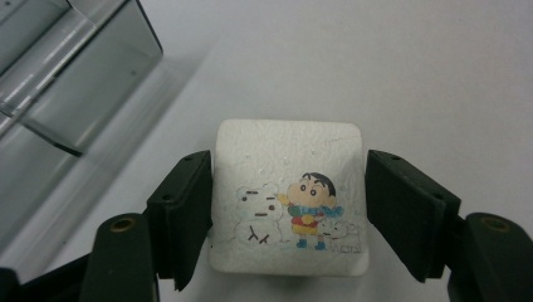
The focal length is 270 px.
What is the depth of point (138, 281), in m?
0.048
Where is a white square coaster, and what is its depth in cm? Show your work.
Position in the image: (289, 209)
Opposite edges: (288, 275), (293, 121)
Span in pixels = √((293 - 288)² + (275 - 121)²) = 154 px
True span ≈ 5.0 cm
Depth = focal length · true span / span in pixels = 270 · 5.0 / 154 = 8.8 cm
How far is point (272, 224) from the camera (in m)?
0.086
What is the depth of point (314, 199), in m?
0.088
